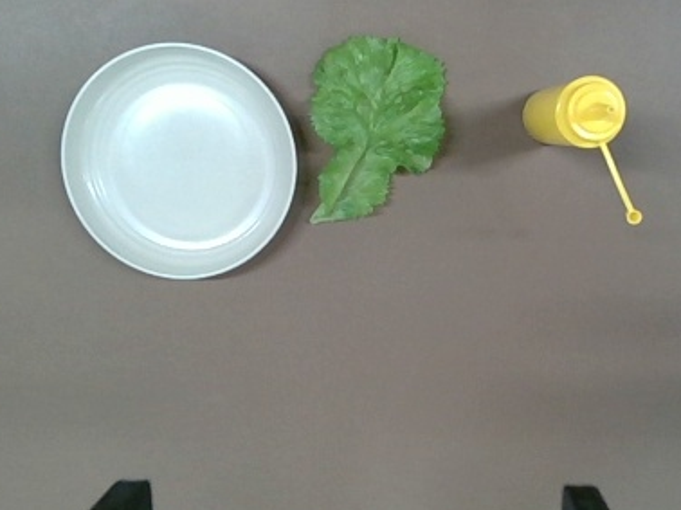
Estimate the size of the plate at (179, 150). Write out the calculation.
Actual span ≈ 19.9 cm
Edges: (179, 44), (179, 278)
Span in the image = 278 − 44 = 234 px
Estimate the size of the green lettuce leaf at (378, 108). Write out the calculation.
Actual span ≈ 14.1 cm
Edges: (377, 38), (380, 205)
Span in the image = √((380 − 377)² + (205 − 38)²) = 167 px
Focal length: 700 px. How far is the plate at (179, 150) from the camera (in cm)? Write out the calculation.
Distance = focal length × actual span / span in the image = 700 × 19.9 / 234 = 59.5 cm
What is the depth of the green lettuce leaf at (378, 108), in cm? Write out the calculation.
Distance = focal length × actual span / span in the image = 700 × 14.1 / 167 = 59.1 cm
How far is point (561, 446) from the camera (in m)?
0.655
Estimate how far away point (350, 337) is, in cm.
63.9
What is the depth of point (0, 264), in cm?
62.7
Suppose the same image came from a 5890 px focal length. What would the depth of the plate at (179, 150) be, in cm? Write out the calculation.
Distance = focal length × actual span / span in the image = 5890 × 19.9 / 234 = 500.9 cm
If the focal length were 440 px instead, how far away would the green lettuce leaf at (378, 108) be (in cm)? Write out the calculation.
Distance = focal length × actual span / span in the image = 440 × 14.1 / 167 = 37.1 cm
